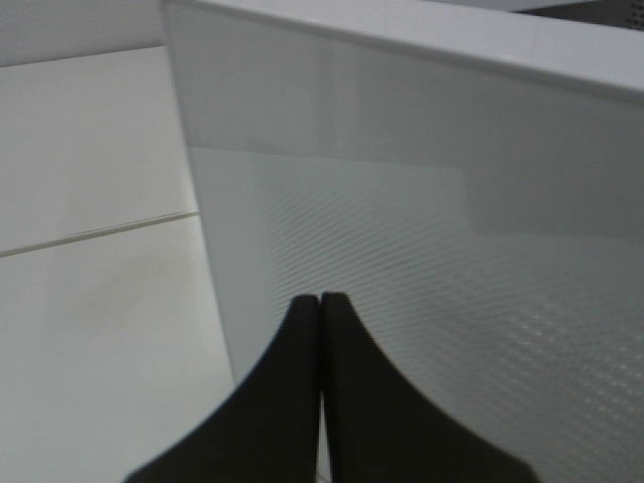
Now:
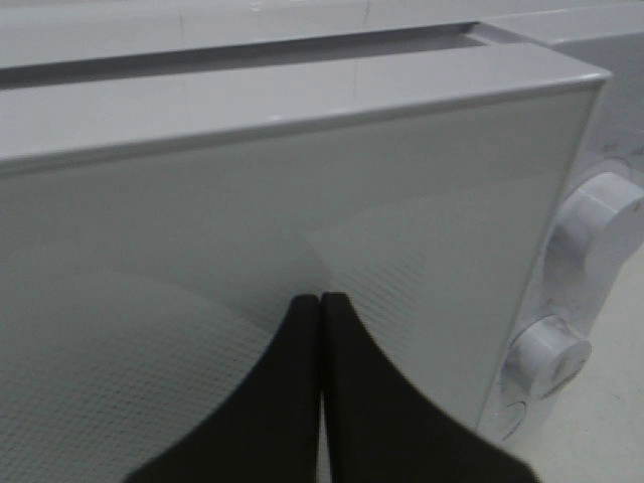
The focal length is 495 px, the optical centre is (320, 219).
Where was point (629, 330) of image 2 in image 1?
out of view
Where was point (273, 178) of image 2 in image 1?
out of view
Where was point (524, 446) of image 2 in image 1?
out of view
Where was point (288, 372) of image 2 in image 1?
on the gripper
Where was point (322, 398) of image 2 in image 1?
on the gripper
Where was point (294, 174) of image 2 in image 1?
out of view
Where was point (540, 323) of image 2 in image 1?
out of view
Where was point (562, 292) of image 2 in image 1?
out of view
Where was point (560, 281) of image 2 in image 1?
out of view
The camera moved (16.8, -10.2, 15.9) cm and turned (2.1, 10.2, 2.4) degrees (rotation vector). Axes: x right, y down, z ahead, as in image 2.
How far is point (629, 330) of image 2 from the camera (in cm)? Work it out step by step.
Same point in image 1: out of view, so can't triangulate
Estimated depth ≈ 40.3 cm
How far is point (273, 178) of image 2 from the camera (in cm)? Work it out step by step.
Same point in image 1: out of view, so can't triangulate
Estimated depth ≈ 10.3 cm
